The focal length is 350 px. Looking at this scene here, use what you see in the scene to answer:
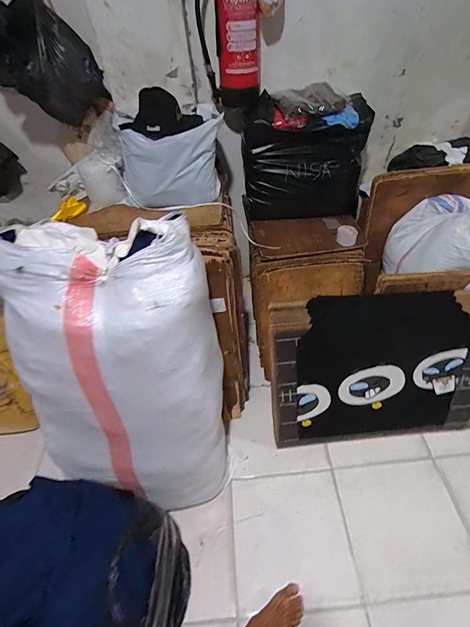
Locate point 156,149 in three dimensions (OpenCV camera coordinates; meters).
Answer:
(-0.273, -0.577, 1.197)

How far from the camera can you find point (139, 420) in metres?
0.995

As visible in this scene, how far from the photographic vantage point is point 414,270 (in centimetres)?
134.8

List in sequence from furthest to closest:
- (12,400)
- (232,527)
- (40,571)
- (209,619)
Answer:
(12,400), (232,527), (209,619), (40,571)

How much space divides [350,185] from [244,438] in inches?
47.31

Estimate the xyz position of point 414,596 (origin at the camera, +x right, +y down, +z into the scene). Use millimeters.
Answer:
(561, 877, 1108)

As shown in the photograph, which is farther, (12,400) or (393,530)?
(12,400)

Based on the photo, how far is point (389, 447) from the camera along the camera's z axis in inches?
56.41

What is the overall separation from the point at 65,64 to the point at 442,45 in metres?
1.515

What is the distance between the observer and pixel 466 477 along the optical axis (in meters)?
1.359

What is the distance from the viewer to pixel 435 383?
4.245 ft

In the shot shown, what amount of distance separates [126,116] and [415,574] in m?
1.918

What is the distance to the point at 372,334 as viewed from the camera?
1.221 meters

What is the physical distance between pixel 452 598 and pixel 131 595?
97.2cm

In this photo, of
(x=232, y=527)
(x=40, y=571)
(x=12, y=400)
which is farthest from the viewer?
(x=12, y=400)

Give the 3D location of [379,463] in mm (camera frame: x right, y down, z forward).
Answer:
(578, 596, 1402)

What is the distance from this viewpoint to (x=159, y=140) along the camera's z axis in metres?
1.200

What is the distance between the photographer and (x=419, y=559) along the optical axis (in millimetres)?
1154

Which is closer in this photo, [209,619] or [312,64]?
[209,619]

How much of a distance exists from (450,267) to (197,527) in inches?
52.76

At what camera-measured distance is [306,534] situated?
4.070 ft

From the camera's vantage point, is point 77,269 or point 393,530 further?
point 393,530

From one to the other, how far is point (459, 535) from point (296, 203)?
138.2cm
